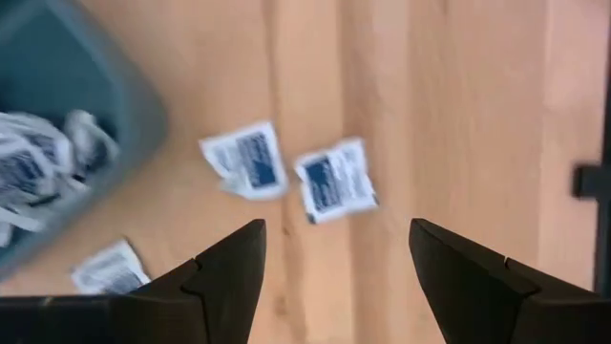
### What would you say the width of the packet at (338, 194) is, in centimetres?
4

